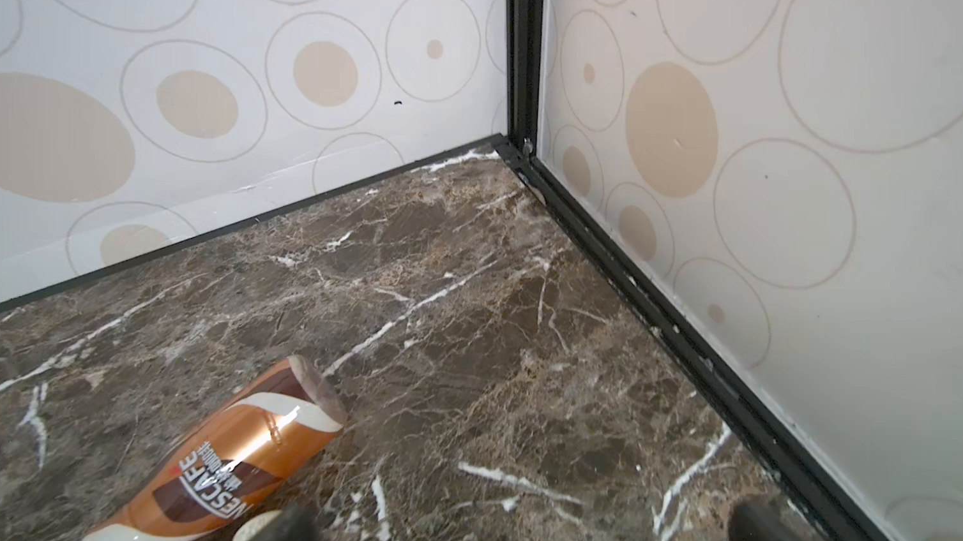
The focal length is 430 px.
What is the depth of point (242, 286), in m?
0.38
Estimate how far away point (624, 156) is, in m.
0.42
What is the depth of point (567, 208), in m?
0.47
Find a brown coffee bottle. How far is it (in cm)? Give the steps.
Pixel: (221, 474)
Edges: (157, 471), (210, 532)
Size in the image = sqrt((210 - 157)^2 + (532 - 471)^2) = 81 px
Actual size: about 4.3 cm
Distance from the camera = focal length * actual size / size in the image = 430 * 4.3 / 81 = 22.8 cm
